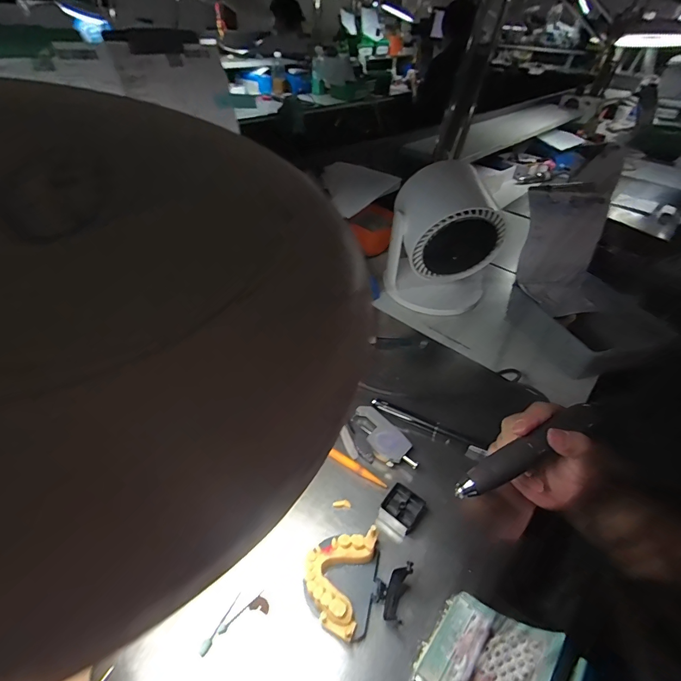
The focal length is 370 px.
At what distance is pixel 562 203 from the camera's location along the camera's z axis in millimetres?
548

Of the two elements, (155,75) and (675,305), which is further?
(675,305)

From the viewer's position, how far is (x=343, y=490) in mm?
378

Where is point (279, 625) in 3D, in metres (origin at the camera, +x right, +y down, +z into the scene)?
(-0.049, 0.226, 0.292)

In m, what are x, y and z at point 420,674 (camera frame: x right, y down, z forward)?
(0.059, 0.245, 0.271)

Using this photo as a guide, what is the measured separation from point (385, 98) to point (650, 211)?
5.237 ft

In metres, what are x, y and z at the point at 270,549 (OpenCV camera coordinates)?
(-0.063, 0.189, 0.333)

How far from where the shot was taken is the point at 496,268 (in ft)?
2.403

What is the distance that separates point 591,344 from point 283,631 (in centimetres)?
60.7

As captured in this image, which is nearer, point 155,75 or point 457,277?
point 155,75

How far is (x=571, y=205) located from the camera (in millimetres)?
558

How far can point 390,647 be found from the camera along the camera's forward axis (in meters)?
0.288

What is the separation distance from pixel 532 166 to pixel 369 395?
109.1cm

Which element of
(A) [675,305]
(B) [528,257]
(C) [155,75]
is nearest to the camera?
(C) [155,75]

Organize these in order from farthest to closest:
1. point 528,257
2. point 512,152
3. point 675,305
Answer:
point 512,152 > point 675,305 > point 528,257

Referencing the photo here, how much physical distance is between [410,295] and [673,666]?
1.670 ft

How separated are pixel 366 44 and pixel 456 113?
2120mm

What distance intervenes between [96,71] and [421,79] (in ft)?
7.660

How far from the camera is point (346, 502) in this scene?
1.186ft

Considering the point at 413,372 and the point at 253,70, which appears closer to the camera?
the point at 413,372

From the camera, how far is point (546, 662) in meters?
0.236

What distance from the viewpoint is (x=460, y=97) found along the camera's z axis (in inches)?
26.60

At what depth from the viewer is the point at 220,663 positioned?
0.274 m
